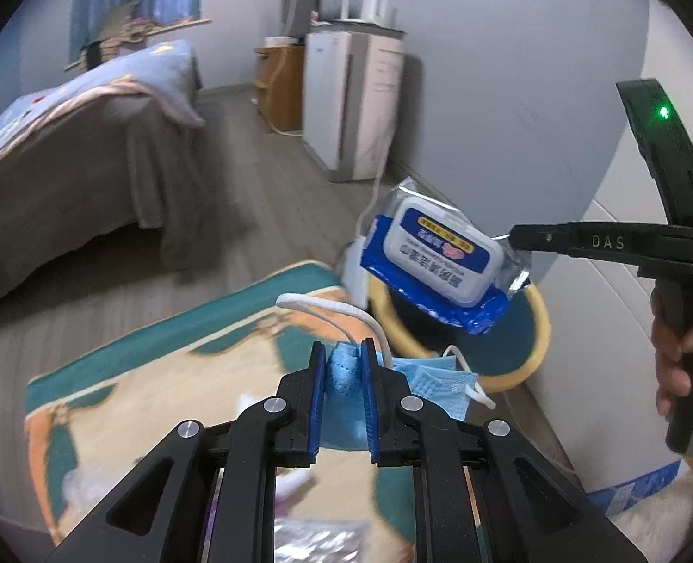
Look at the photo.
what's the real distance the spot at pixel (549, 126) to the spot at pixel (257, 217)
Tell me briefly.
33.7 inches
Estimate, in the real 3D scene, the distance from the spot at pixel (563, 203) to the patterned rug @ (150, 390). Tell me briefly.
Straight line: 32.5 inches.
Estimate how far the spot at pixel (201, 322) lies from the spot at pixel (498, 251) in the physical scene. Tell me briefly.
Looks like 12.5 inches.
trash bin visible? (yes/no)
Yes
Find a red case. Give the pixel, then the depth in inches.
I can't spot any red case.
Does this frame include the blue face mask? (yes/no)
Yes
